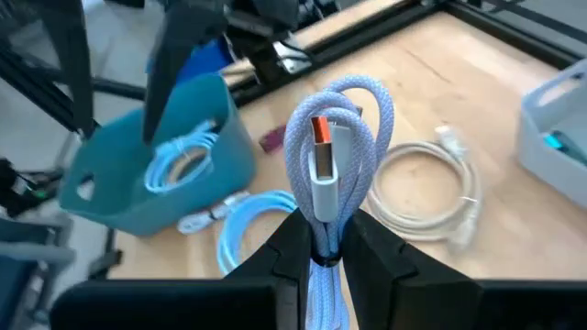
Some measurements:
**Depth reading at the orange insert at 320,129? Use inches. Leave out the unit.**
3.3

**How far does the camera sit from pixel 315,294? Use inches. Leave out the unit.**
4.0

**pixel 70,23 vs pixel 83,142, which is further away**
pixel 83,142

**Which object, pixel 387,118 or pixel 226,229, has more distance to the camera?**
pixel 226,229

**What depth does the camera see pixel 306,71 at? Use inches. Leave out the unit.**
23.8

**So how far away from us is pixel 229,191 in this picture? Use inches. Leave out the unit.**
18.1

